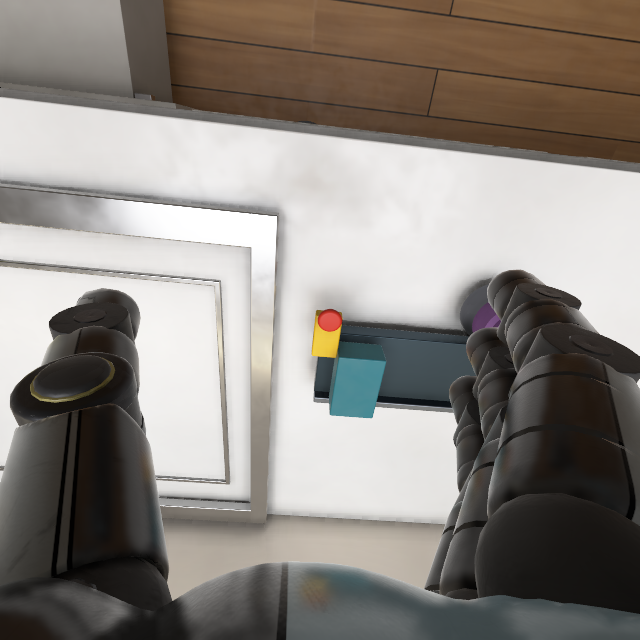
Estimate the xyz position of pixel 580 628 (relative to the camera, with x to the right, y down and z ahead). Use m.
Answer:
(0.025, 0.029, 0.031)

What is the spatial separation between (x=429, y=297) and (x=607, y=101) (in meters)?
1.27

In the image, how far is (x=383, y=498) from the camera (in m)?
0.62

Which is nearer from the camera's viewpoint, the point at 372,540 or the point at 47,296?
the point at 47,296

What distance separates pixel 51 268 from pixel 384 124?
1.09m

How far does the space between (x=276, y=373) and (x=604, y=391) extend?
1.421 ft

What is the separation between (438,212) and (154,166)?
0.31m

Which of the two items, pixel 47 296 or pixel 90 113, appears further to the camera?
pixel 47 296

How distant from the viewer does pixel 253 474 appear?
55.4 cm

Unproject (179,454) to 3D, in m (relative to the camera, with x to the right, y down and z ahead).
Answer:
(-0.242, 0.232, 0.559)

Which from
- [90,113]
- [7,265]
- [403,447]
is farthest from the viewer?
[403,447]

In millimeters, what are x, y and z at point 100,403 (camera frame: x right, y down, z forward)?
(-58, 22, 86)

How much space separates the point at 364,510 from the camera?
0.64 meters

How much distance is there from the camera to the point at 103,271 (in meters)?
0.40

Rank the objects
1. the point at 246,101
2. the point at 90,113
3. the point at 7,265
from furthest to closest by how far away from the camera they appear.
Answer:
the point at 246,101, the point at 7,265, the point at 90,113

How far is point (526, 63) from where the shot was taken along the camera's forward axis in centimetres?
103.6

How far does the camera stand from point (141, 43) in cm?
81.6

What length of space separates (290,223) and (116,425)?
32.2cm

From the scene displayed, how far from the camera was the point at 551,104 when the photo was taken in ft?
3.57

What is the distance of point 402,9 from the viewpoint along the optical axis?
97.3 centimetres

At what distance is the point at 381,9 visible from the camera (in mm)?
973

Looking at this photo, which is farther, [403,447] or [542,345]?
[403,447]

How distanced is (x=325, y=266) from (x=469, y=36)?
1.11 meters
